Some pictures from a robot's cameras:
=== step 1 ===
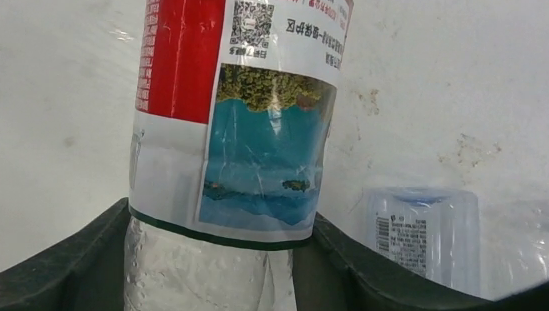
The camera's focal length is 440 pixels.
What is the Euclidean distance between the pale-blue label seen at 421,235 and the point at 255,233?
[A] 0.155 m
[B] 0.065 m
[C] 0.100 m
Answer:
A
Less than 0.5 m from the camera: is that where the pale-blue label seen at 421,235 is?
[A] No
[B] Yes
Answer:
B
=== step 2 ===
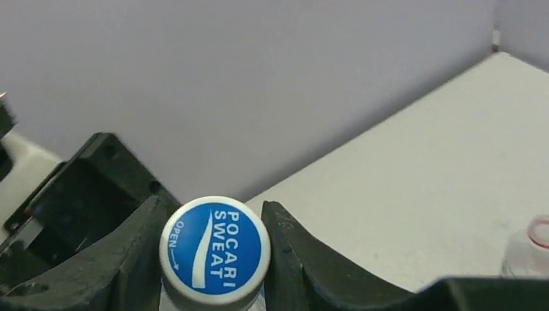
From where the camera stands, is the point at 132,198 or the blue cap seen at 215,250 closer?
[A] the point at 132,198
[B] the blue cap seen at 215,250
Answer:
B
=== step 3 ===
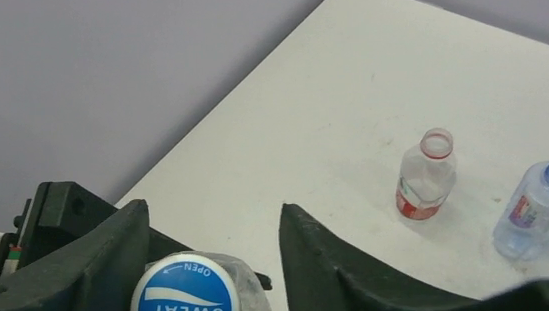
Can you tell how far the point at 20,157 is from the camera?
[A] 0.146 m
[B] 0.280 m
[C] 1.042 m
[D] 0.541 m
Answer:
D
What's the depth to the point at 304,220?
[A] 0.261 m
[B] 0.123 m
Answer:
B
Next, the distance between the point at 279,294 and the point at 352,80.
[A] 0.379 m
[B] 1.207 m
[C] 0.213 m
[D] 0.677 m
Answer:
A
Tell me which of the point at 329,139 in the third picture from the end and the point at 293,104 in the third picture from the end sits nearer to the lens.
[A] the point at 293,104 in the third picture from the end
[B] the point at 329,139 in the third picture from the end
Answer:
A
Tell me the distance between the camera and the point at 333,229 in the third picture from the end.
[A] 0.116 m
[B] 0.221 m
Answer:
A
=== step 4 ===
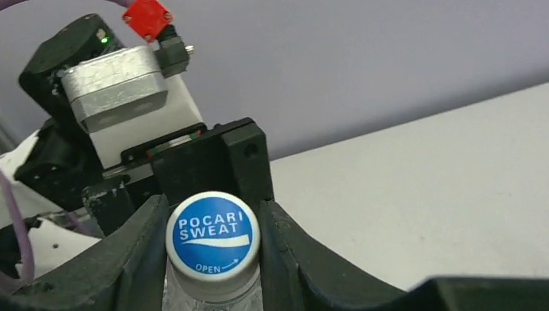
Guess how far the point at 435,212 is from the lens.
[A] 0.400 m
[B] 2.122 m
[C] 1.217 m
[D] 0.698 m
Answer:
D
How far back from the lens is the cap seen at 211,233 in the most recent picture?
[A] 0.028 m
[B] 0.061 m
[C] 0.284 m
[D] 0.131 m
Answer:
D
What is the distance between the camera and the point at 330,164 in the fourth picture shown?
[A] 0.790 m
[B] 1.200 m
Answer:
A
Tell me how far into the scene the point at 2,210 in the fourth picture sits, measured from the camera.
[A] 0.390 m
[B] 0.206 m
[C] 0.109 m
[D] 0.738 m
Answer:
A
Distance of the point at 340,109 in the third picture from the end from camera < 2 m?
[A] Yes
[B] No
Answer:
A
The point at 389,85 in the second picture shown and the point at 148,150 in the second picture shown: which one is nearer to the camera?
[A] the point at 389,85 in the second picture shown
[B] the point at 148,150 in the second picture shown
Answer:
B
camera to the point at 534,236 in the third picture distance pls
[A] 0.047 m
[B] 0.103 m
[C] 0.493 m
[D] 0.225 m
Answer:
C
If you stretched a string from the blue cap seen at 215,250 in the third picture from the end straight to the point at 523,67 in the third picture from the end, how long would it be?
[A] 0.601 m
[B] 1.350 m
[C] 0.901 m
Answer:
C
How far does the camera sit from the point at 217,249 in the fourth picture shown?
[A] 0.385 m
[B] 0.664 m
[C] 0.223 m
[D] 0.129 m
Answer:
D
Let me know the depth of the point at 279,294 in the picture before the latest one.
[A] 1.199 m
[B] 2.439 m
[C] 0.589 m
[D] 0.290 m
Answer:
C
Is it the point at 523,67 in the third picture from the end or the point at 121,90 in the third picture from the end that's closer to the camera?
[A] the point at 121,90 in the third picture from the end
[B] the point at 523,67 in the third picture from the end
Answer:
A
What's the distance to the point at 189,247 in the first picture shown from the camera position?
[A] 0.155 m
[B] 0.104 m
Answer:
B
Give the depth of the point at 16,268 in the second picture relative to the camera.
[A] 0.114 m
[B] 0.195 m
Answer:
B
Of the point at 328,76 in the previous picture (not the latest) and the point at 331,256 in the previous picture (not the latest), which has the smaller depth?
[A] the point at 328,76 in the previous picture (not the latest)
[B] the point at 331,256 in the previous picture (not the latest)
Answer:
B
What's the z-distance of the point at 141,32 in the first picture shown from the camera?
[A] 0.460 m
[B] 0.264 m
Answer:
B
